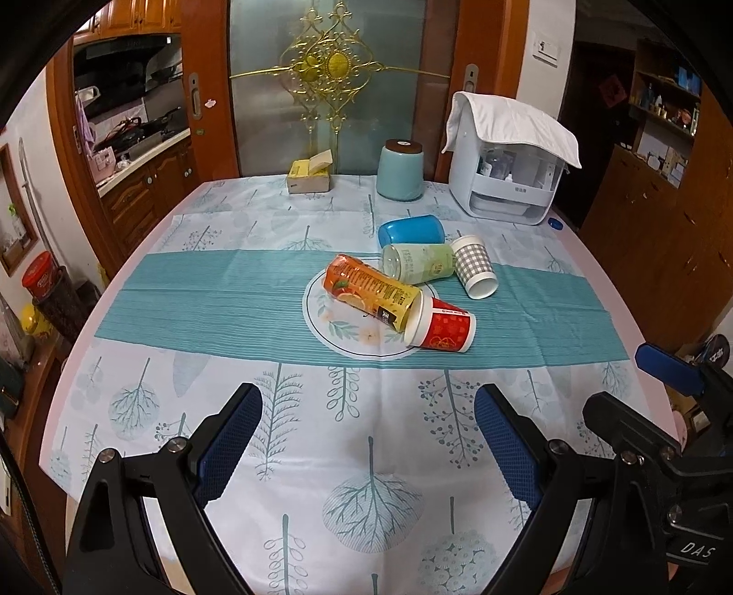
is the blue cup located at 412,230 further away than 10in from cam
yes
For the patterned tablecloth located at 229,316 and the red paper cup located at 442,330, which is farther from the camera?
the patterned tablecloth
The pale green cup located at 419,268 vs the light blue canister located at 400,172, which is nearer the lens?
the pale green cup
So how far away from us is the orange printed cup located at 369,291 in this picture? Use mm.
358mm
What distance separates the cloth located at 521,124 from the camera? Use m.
0.428m
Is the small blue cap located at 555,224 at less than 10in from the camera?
no
